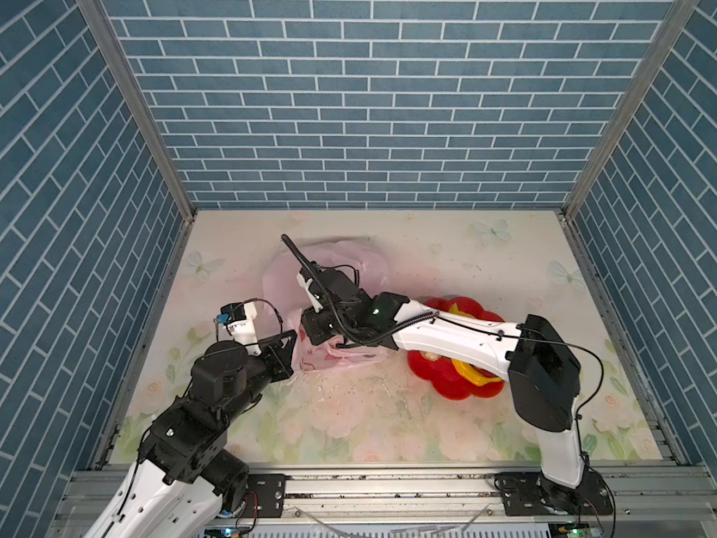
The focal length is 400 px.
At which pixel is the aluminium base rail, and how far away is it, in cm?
(448, 502), 75.1 cm
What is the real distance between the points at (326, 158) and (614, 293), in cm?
86.3
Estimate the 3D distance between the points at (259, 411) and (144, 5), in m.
0.879
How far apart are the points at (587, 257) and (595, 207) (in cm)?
14.9
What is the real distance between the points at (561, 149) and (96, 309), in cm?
120.9
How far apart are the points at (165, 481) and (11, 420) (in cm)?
36.0
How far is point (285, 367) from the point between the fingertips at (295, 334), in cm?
10.8
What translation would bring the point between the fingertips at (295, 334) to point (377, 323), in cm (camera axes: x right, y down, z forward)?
14.7, -4.2, -11.3
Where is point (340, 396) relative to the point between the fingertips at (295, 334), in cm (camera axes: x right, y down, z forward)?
7.5, 16.6, 13.9
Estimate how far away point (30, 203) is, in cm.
67.2
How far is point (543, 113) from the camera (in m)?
1.019
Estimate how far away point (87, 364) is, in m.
0.820
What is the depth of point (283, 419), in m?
0.847
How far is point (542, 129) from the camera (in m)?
1.052
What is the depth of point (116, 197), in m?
0.915
